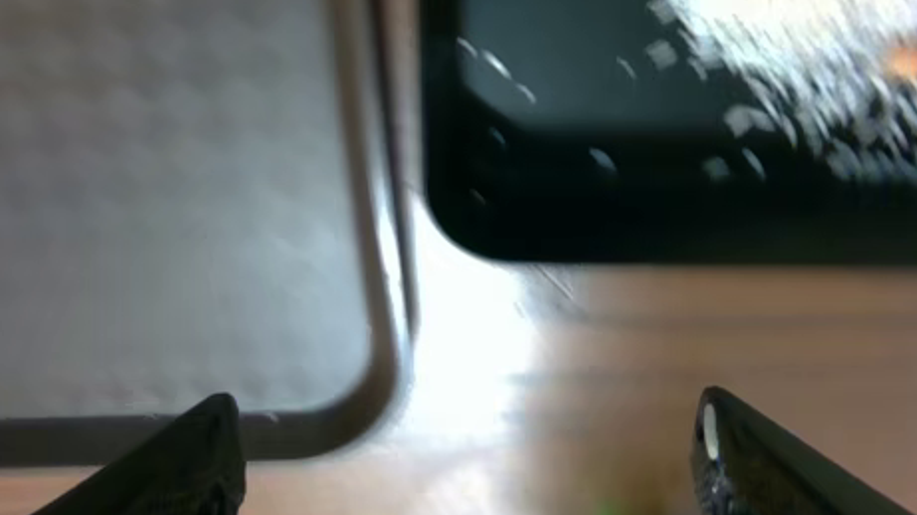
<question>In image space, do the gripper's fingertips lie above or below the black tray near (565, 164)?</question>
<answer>below</answer>
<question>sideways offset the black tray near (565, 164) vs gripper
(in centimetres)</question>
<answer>3.3 centimetres to the right</answer>
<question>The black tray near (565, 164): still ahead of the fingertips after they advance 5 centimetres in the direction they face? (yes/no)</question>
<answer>yes</answer>
